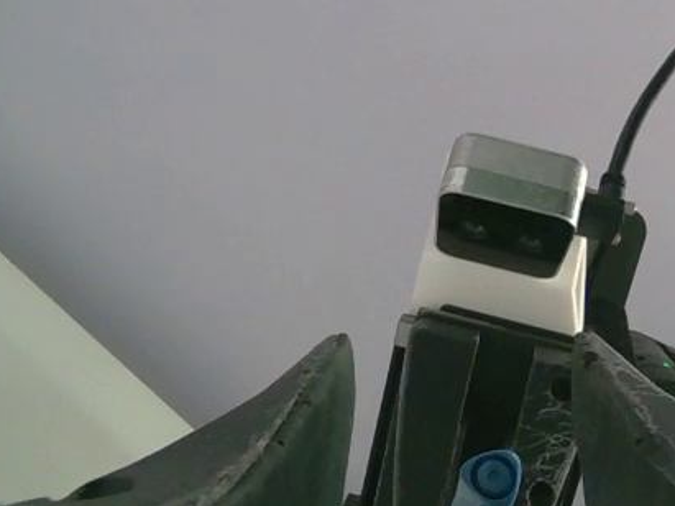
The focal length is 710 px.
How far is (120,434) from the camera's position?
616 millimetres

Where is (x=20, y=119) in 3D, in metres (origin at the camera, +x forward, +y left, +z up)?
(0.740, 0.295, 0.128)

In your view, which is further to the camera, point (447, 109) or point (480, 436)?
point (447, 109)

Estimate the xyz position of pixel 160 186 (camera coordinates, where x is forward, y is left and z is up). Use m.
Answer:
(0.720, 0.165, 0.064)

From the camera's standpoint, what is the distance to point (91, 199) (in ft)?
2.416

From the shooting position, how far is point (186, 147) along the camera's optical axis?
710 millimetres

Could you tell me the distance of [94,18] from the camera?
2.332ft

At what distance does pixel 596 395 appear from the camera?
0.107 metres

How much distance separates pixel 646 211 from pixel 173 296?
18.31 inches

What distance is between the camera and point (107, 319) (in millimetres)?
742

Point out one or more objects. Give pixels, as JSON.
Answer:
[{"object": "blue cap", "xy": [488, 496]}]

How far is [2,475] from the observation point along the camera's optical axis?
1.663 feet

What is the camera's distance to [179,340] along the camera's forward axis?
29.00 inches

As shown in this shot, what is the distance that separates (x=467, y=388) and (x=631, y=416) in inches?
4.71

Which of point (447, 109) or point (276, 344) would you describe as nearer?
point (447, 109)

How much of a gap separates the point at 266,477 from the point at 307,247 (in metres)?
0.615

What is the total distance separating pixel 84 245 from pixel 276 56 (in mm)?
265

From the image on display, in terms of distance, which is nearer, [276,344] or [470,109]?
[470,109]
